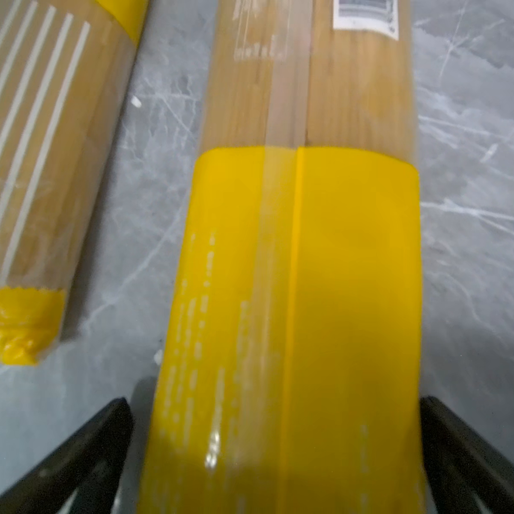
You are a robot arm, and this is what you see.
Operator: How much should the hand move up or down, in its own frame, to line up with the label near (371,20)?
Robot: Move the gripper 0.109 m up.
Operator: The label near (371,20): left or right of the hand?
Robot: It's right for the label near (371,20).
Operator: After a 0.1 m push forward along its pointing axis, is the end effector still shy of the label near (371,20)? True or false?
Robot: False
